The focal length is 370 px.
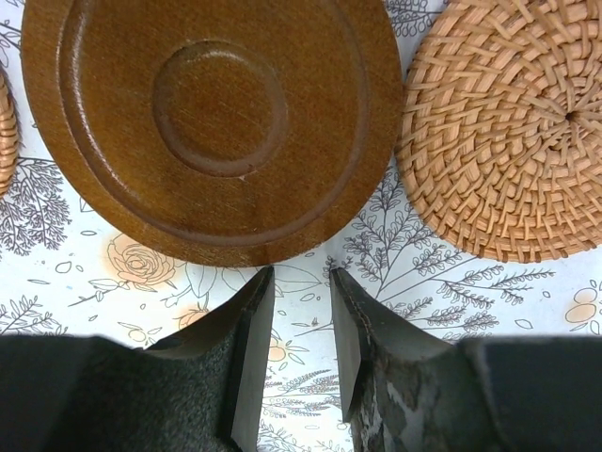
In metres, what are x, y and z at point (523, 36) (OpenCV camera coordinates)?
(0.062, -0.055, 0.103)

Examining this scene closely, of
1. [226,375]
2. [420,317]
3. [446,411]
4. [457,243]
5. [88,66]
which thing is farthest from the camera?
[420,317]

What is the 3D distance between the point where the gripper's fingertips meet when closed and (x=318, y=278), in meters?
0.007

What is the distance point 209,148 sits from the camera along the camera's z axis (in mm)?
118

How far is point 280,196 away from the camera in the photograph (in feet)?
0.406

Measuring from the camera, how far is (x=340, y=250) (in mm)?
145

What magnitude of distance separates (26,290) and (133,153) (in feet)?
0.296

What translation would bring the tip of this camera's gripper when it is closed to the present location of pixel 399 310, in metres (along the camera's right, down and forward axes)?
(0.042, 0.016, 0.011)

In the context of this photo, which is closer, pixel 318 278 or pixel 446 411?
pixel 446 411

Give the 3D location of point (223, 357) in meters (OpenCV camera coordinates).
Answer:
(-0.014, 0.023, 0.065)

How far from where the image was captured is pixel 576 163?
0.397ft

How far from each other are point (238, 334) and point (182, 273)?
0.256 ft

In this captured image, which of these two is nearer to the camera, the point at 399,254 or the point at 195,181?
the point at 195,181

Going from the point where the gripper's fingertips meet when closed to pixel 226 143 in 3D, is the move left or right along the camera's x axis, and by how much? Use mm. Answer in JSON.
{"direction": "left", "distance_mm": 24}

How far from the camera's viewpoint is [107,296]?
15.7cm

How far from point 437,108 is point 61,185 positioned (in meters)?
0.132

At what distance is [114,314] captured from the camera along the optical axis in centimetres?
16.2

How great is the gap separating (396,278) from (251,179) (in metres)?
0.073

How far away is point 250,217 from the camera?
12.8 centimetres

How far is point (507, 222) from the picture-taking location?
132 millimetres

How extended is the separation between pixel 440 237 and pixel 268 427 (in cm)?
14.5

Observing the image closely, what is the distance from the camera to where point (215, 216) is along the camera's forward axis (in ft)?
0.419

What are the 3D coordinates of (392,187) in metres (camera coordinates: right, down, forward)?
(0.032, -0.015, 0.132)

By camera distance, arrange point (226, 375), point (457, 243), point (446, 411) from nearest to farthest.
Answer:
point (446, 411) → point (226, 375) → point (457, 243)

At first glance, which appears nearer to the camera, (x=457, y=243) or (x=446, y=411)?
(x=446, y=411)

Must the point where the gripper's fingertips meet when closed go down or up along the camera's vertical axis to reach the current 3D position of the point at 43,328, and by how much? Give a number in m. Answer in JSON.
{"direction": "down", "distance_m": 0.026}

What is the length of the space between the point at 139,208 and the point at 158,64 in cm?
4.7
